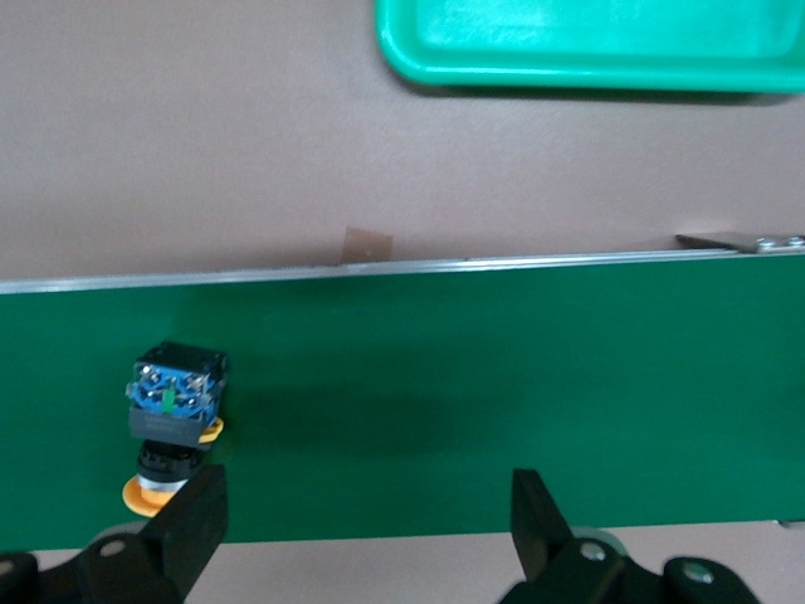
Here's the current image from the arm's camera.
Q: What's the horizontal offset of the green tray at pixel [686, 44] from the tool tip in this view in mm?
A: 168 to the right
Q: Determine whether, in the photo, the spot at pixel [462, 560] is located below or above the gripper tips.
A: below
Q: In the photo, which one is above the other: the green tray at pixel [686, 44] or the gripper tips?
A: the green tray at pixel [686, 44]
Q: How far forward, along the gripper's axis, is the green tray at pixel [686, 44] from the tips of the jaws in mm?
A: 126
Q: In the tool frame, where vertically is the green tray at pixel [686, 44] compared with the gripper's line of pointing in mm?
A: 191 up
